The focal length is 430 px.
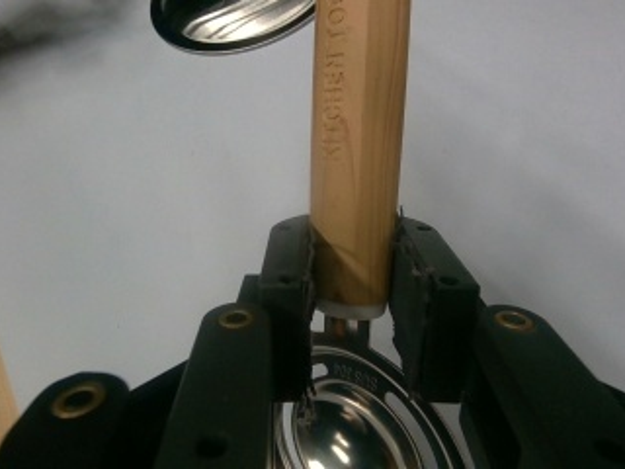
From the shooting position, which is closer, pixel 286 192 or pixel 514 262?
pixel 514 262

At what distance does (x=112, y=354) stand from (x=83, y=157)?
13.0 centimetres

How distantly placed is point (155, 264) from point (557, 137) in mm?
204

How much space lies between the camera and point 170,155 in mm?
245

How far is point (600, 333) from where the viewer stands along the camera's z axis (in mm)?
160

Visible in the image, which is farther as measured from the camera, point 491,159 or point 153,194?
point 153,194

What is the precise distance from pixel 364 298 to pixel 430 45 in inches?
7.60

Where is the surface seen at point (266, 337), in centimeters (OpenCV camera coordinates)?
(-0.7, 1.6, 6.8)

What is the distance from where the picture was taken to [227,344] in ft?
0.216

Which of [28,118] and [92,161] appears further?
[28,118]

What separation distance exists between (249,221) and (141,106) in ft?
0.396

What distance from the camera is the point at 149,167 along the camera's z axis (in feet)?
0.802

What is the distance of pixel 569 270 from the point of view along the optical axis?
0.172 m

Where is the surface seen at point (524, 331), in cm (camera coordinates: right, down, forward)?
(3.5, 1.6, 7.0)

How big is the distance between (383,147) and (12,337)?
0.221m

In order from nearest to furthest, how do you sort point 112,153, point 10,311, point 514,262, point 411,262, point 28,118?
point 411,262 → point 514,262 → point 10,311 → point 112,153 → point 28,118

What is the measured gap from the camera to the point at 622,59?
209 mm

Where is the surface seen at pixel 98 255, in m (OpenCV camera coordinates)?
(-0.115, 0.011, 0.226)

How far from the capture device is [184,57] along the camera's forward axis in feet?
0.918

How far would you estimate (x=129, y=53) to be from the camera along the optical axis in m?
0.295

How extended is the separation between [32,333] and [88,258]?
0.149ft

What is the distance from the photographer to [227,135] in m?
0.242

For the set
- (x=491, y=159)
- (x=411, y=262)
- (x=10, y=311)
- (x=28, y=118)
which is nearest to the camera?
(x=411, y=262)
